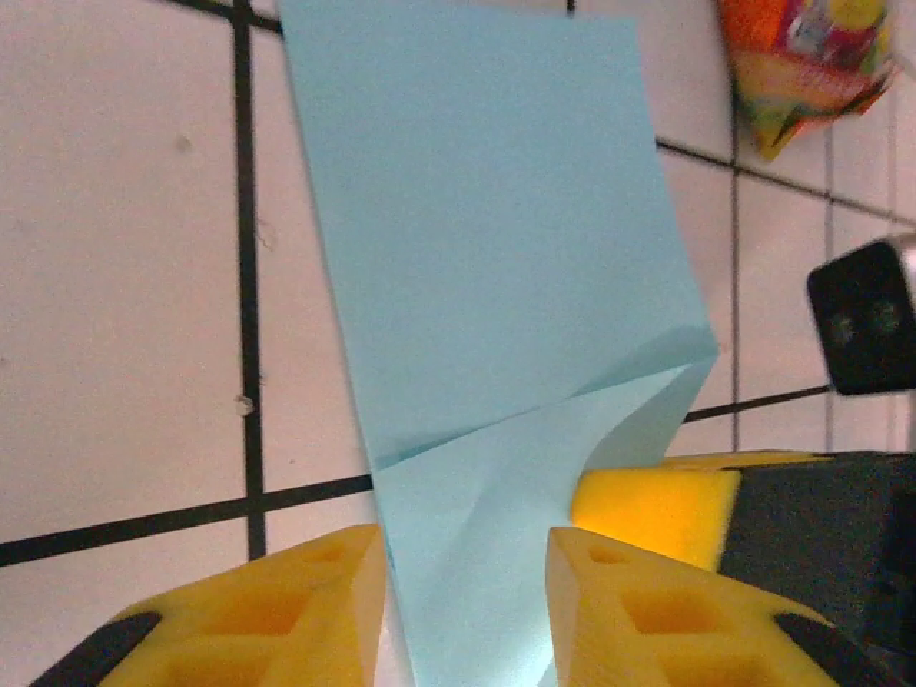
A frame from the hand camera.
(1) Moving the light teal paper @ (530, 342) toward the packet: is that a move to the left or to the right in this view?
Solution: Right.
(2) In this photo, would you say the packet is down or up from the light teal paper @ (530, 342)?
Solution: Up.
